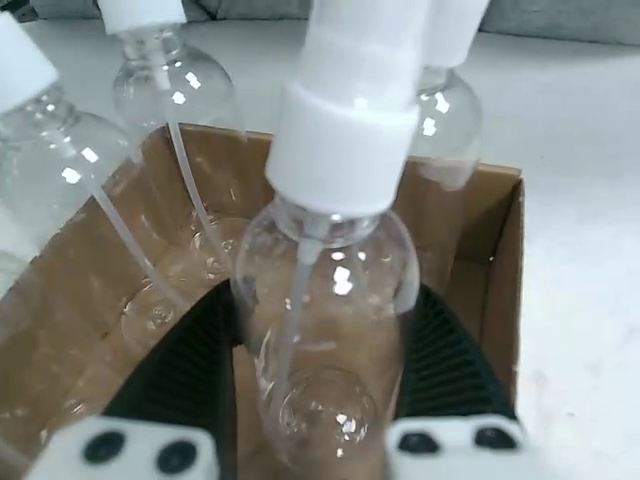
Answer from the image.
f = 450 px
| camera proximity the surface at 90,375 vs the surface at 113,418 | The surface at 113,418. |
| the surface at 570,277 depth | 20.5 cm. |
| range to the surface at 525,87 | 30.6 cm. |
